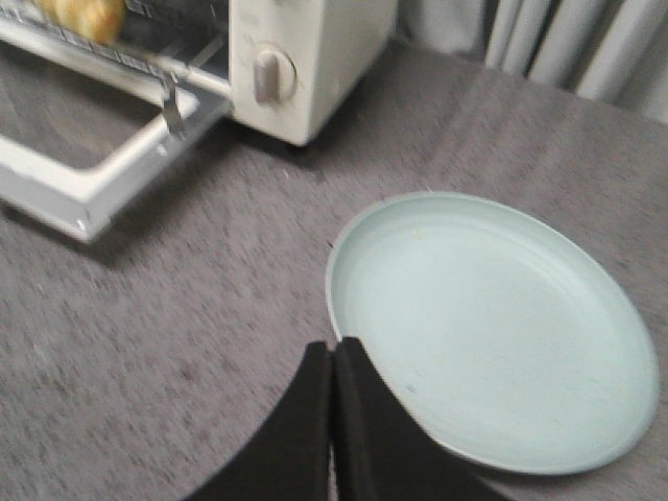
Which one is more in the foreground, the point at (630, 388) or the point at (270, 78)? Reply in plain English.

The point at (630, 388) is closer.

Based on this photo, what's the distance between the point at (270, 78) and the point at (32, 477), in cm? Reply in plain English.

Roughly 26.4 centimetres in a straight line.

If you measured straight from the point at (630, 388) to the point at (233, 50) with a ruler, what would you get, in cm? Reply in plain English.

I'd say 32.7 centimetres.

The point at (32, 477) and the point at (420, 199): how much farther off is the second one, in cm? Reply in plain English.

That's about 14.8 centimetres.

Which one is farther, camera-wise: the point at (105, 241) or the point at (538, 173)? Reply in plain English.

It would be the point at (538, 173).

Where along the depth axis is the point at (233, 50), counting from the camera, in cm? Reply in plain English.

Depth: 35.1 centimetres.

